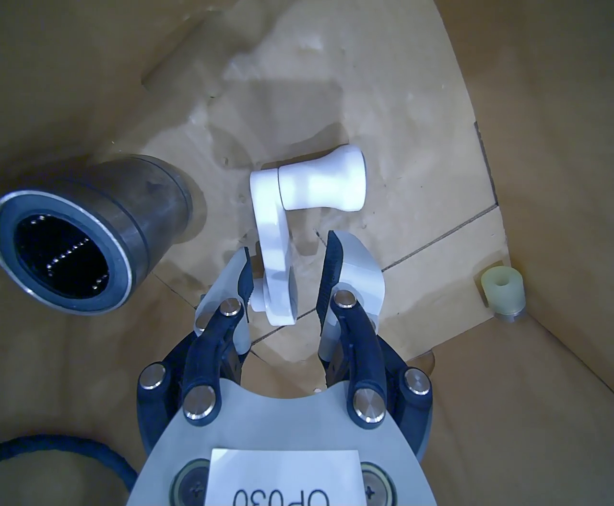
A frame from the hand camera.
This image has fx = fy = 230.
The small yellowish cap @ (502, 287) is approximately 2.8 cm in width.
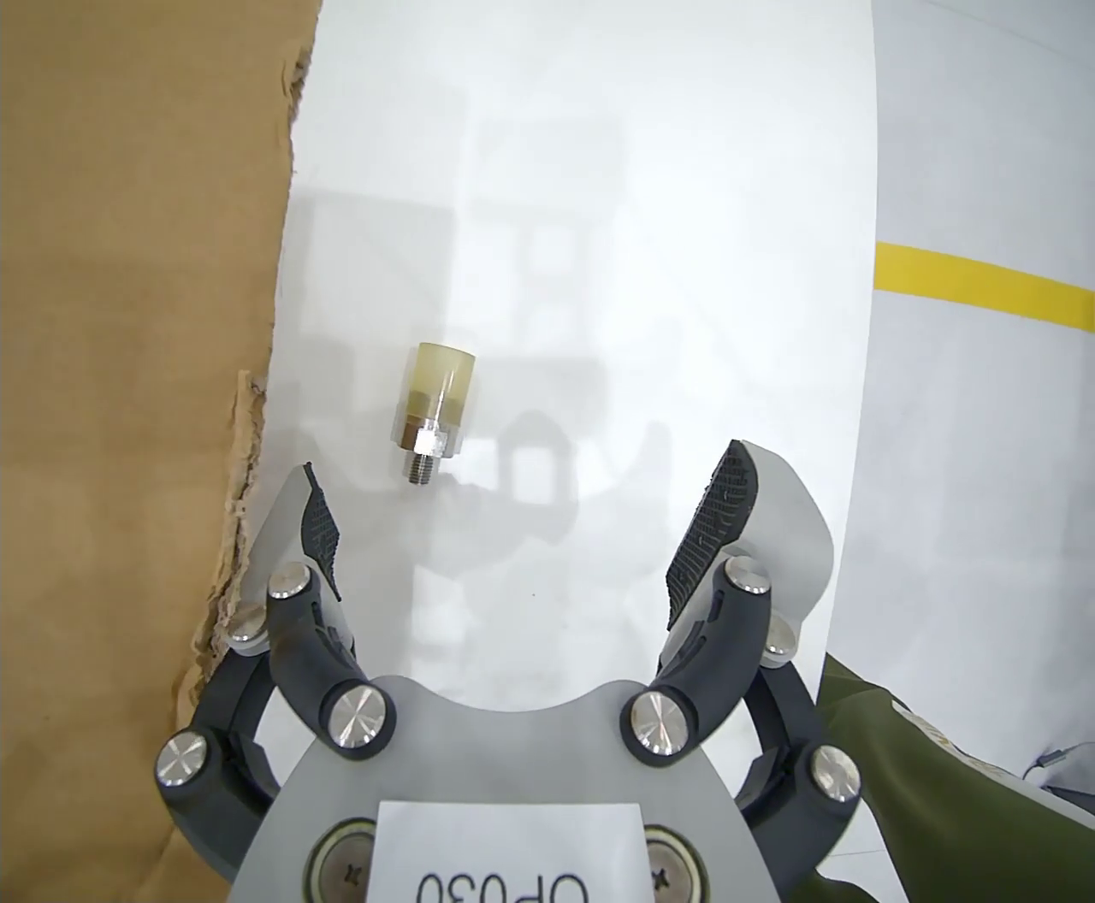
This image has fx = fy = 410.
The small amber-capped threaded steel fitting @ (434, 410) is approximately 2.4 cm in width.
